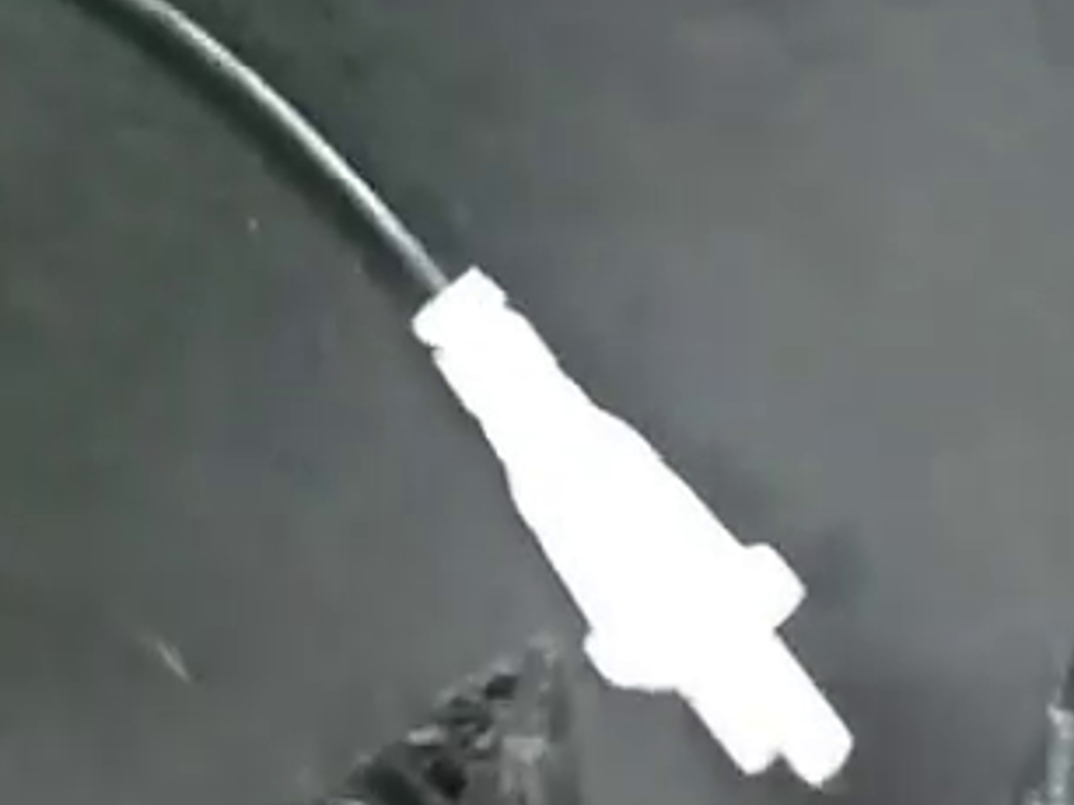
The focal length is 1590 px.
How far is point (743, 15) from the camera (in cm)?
13.8
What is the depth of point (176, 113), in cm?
14.0
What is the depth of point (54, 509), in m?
0.153
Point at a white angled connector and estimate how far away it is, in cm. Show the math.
Location: (683, 603)
Opposite edges: (444, 380), (845, 761)
Apparent span = sqrt((845 - 444)^2 + (761 - 380)^2) = 553 px
Real span: about 5.6 cm
Distance = focal length * real span / apparent span = 1590 * 5.6 / 553 = 16.1 cm
